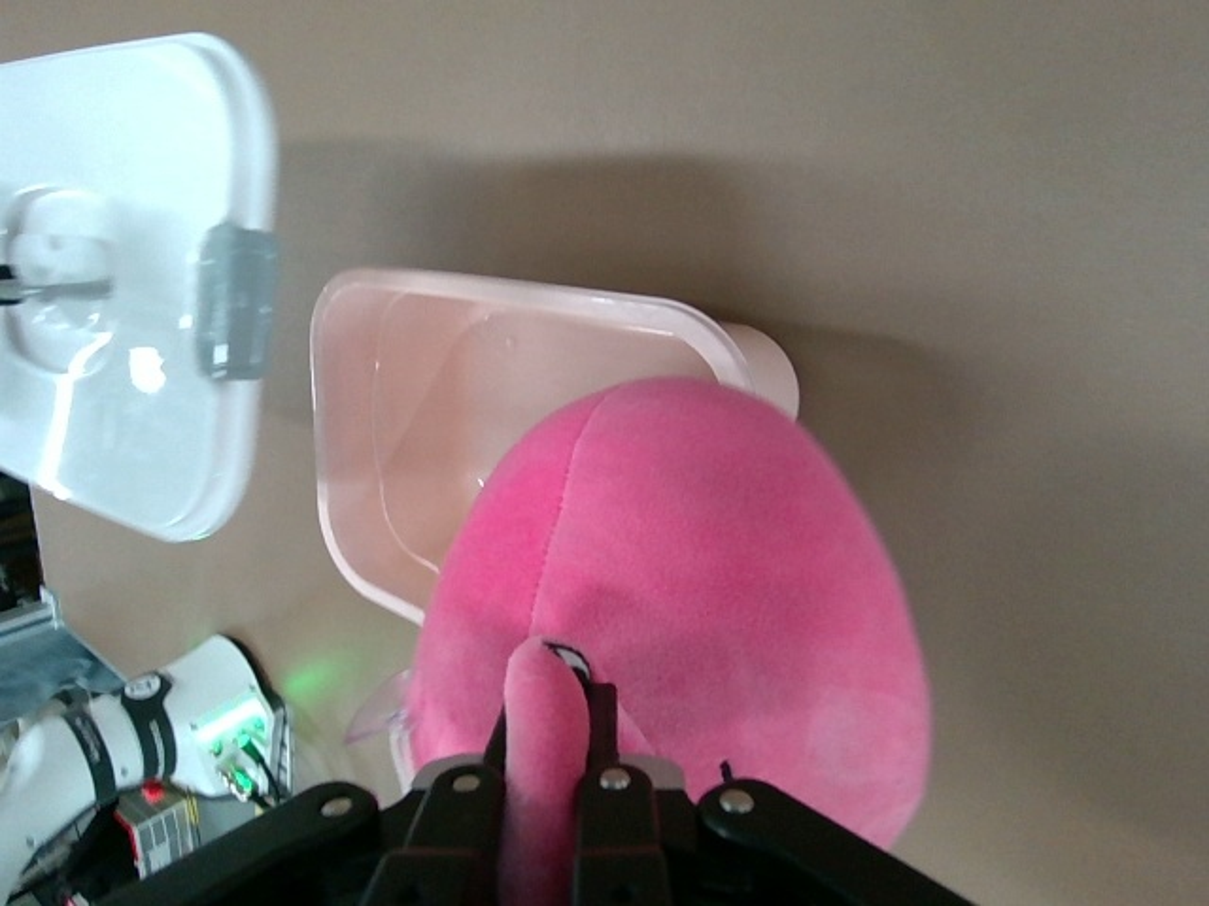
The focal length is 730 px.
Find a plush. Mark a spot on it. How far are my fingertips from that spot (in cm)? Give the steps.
Where the fingertips would meet: pixel (560, 721), depth ≈ 16.4 cm
Plush: pixel (669, 533), depth ≈ 18.4 cm
Forward = object depth - fingertip depth = 18.4 - 16.4 = 2.0 cm
Right of the fingertips ≈ 2.6 cm
Down from the fingertips ≈ -4.0 cm
Distance = √(forward² + right² + down²) = √(2.0² + 2.6² + (-4.0)²) = 5.2 cm
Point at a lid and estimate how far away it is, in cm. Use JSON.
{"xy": [140, 146], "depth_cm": 39.7}
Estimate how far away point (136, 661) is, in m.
1.19
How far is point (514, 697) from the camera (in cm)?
13.0
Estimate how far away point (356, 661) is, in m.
0.82
